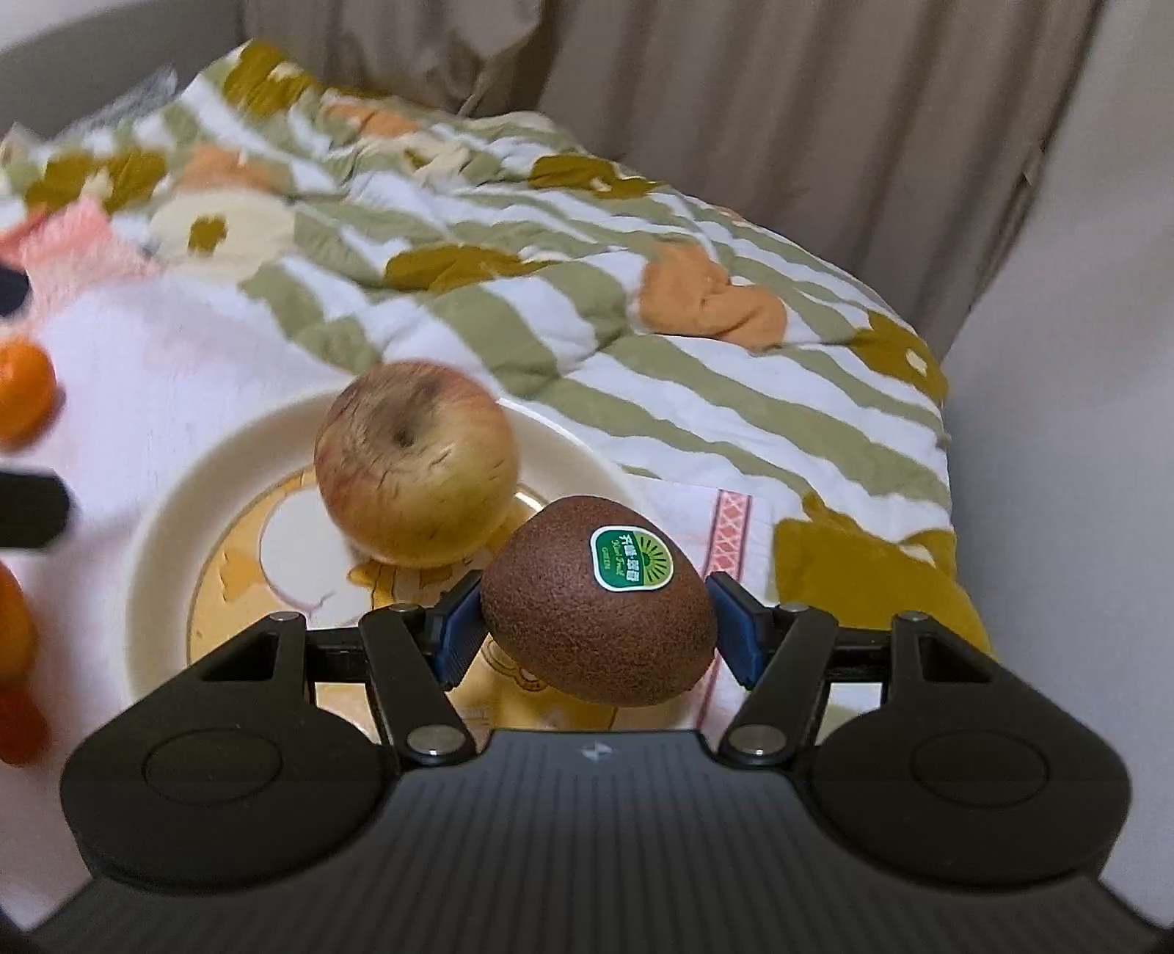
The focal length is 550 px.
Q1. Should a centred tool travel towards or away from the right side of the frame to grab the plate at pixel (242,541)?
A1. away from

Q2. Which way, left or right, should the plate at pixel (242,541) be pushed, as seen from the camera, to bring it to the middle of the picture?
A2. right

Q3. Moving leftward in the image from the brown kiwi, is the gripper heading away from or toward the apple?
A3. toward

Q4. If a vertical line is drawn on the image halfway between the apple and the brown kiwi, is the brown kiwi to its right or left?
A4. right

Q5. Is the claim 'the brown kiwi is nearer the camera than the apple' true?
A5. yes

